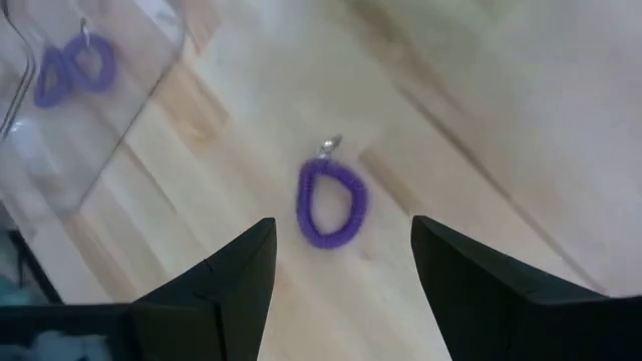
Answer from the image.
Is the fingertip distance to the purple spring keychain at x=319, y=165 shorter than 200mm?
yes
